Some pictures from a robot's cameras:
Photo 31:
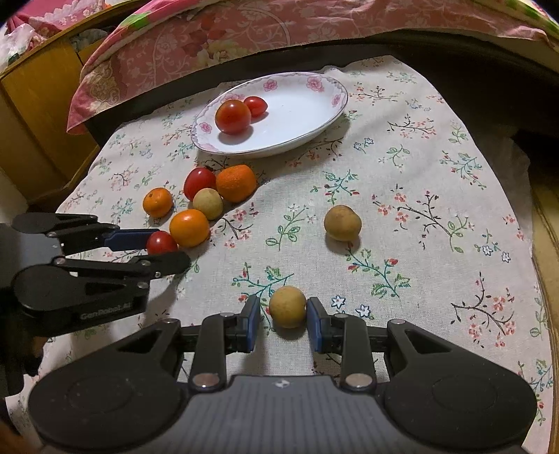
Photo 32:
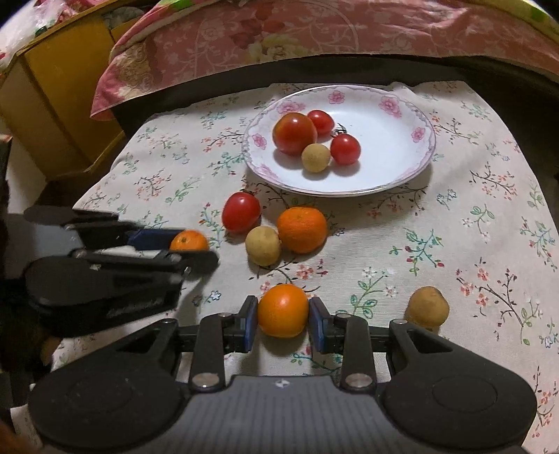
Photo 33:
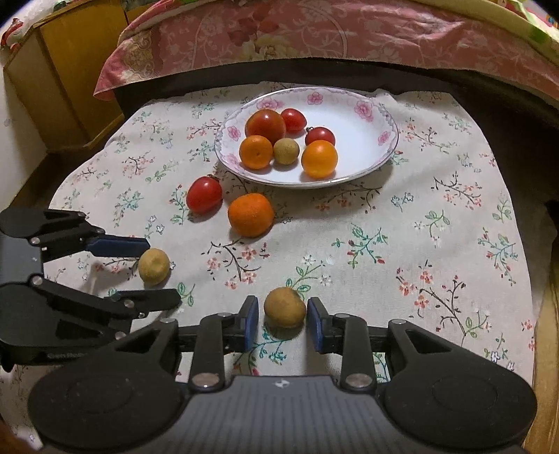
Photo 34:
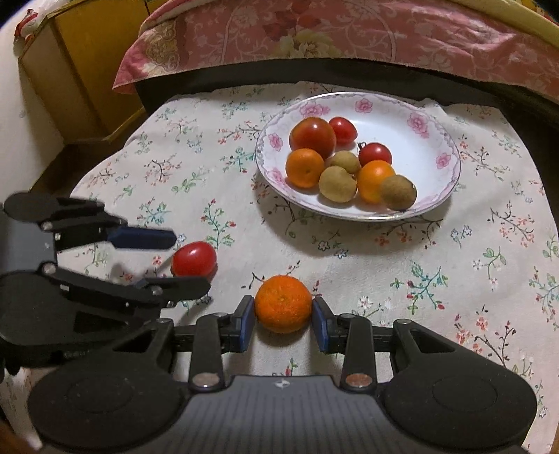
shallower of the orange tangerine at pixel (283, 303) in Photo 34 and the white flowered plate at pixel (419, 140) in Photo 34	orange tangerine
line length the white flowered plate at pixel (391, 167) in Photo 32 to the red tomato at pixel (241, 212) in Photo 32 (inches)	5.4
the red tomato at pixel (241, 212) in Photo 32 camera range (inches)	8.1
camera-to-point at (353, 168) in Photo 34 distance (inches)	8.0
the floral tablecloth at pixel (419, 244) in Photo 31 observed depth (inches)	6.9
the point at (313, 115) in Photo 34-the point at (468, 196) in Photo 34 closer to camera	point at (468, 196) in Photo 34
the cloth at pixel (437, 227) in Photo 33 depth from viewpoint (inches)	7.6
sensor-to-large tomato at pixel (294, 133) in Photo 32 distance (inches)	8.8
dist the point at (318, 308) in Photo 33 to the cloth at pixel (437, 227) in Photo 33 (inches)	5.6
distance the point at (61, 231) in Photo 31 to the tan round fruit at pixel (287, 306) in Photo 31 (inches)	7.0
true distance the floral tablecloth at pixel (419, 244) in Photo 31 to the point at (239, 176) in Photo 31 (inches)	6.2
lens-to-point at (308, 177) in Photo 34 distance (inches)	7.9
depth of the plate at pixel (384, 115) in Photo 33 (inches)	9.4
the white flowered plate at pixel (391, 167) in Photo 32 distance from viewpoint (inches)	8.4
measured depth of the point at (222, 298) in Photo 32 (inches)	7.5
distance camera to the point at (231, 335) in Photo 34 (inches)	3.8
